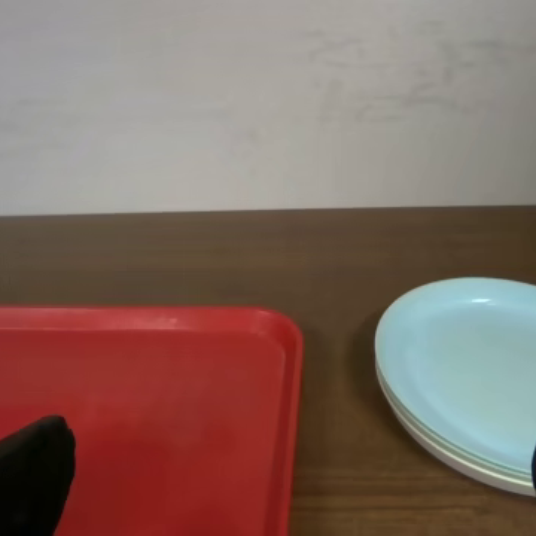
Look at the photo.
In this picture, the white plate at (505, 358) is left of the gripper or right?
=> right
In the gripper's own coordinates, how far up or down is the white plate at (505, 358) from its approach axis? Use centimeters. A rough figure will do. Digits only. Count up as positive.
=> -14
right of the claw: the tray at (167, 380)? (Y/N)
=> N
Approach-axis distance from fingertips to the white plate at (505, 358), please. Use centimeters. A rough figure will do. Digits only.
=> 22
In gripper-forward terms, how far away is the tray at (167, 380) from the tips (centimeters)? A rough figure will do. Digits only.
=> 22
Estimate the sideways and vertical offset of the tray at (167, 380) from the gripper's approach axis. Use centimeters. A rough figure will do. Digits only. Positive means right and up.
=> (-10, -15)
